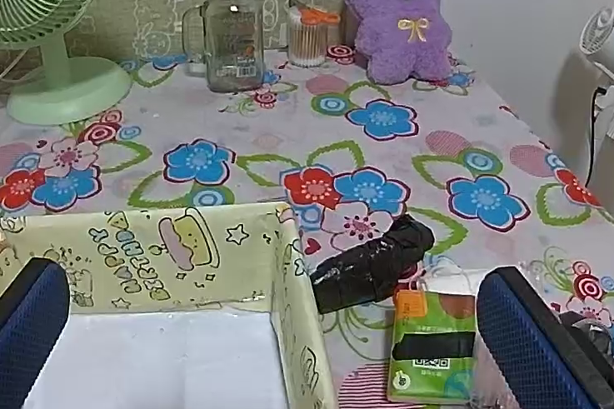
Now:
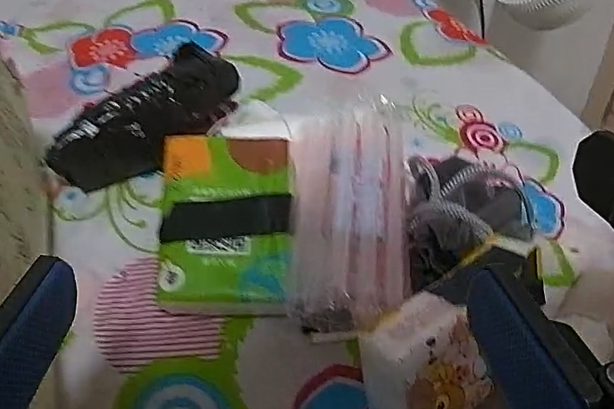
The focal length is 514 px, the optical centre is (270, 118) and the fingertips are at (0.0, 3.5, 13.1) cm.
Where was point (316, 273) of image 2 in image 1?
[488, 382]
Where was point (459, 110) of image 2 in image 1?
[575, 265]
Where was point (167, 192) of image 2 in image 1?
[398, 325]
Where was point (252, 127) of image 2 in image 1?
[444, 279]
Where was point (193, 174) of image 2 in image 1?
[416, 316]
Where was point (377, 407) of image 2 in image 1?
out of view
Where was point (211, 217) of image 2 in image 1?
[427, 345]
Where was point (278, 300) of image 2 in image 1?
[464, 397]
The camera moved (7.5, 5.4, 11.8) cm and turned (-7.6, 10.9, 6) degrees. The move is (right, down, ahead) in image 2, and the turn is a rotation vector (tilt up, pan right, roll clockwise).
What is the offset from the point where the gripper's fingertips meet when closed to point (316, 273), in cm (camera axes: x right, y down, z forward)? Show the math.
In image 1: (488, 382)
Lens distortion: too large to triangulate
Depth ≈ 17.9 cm
Right of the camera ≈ 1.7 cm
Down from the camera ≈ 5.6 cm
From the fingertips = (right, down, depth) - fingertips = (1.7, 5.6, 17.9) - (0.0, 3.5, 13.1) = (1.7, 2.1, 4.8) cm
If I closed now, would that point be between the fingertips? no
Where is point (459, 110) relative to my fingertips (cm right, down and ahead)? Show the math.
In image 1: (575, 265)
Lens distortion: too large to triangulate
Depth ≈ 30.9 cm
Right of the camera ≈ 11.9 cm
Down from the camera ≈ -0.5 cm
From the fingertips = (right, down, depth) - fingertips = (11.9, -0.5, 30.9) - (0.0, 3.5, 13.1) = (11.9, -4.0, 17.8) cm
If I closed now, would that point be between the fingertips? no
